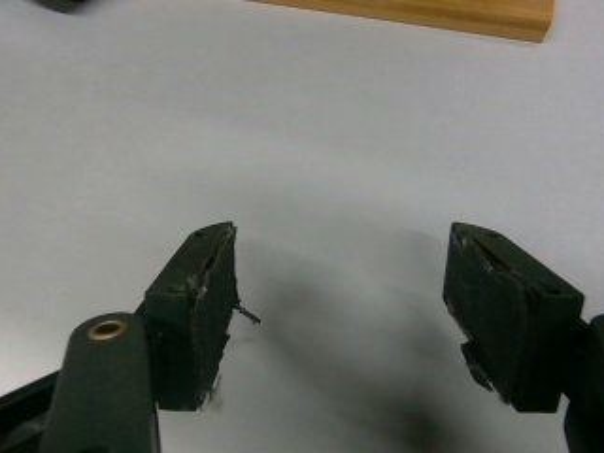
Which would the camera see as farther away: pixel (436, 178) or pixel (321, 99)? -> Pixel (321, 99).
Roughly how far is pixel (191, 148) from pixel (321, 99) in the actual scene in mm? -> 54mm.
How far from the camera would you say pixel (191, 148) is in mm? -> 156mm.
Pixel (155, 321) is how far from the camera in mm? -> 68mm.
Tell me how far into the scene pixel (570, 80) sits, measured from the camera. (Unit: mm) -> 155mm.
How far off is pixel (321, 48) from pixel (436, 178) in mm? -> 81mm.
